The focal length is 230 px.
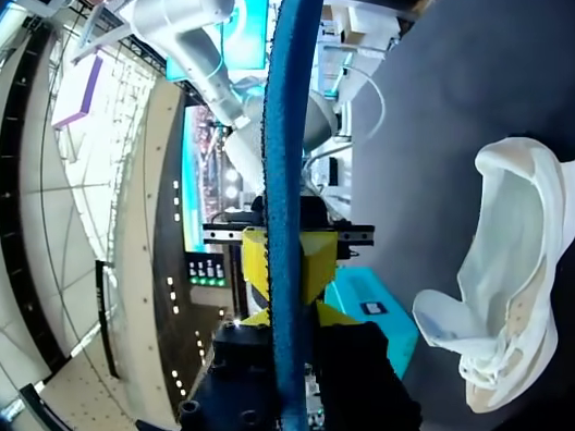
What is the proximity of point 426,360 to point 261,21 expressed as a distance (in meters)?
1.657

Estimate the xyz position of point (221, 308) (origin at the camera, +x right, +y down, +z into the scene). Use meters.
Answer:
(-1.988, 2.765, 6.292)

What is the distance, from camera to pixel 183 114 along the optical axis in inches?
221.55

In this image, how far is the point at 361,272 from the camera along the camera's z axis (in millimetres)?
671

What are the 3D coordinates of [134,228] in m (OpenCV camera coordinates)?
(-3.671, 0.304, 4.639)

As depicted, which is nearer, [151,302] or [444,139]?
[444,139]

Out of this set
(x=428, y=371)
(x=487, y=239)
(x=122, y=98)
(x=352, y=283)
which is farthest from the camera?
(x=122, y=98)

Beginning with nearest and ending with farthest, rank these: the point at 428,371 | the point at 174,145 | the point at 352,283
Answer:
1. the point at 428,371
2. the point at 352,283
3. the point at 174,145

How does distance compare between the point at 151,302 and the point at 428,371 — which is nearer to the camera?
the point at 428,371

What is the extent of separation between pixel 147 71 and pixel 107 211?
11.757ft

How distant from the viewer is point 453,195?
0.297m

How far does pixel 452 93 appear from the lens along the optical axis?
0.264 metres

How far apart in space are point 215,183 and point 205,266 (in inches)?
93.40

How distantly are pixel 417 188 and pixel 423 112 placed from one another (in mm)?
159

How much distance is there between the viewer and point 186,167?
18.779 ft

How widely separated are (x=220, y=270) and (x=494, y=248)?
664.8cm

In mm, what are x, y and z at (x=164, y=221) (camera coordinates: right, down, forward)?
(-3236, 162, 5476)

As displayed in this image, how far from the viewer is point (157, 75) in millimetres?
4573

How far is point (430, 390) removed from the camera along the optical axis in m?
0.267

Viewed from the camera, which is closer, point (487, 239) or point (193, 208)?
point (487, 239)

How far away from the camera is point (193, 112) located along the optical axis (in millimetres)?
5495

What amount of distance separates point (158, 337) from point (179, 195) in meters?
3.908

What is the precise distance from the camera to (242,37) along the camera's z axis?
3.469 ft
